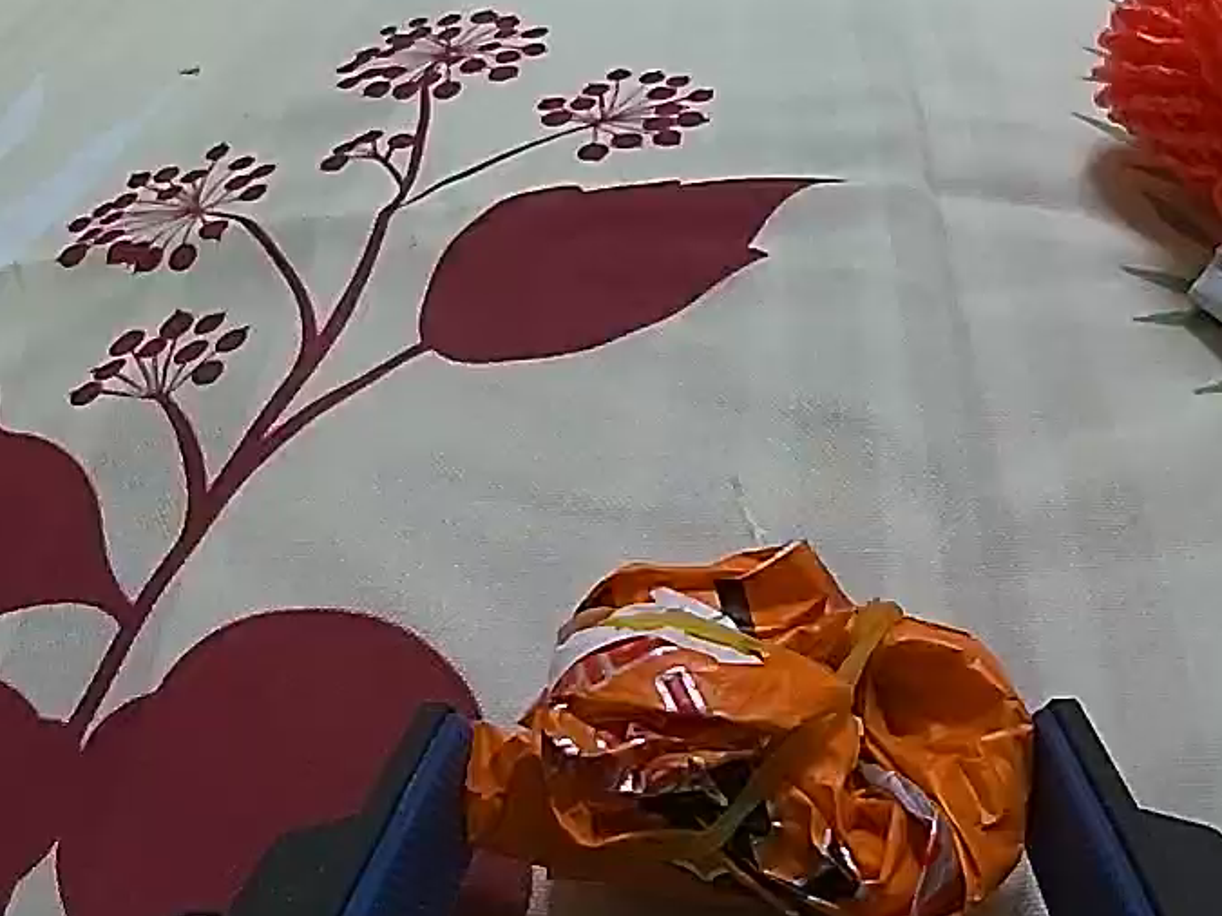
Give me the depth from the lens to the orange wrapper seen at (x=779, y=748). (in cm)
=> 9.9 cm.
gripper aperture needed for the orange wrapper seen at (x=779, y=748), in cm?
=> 4.8 cm.
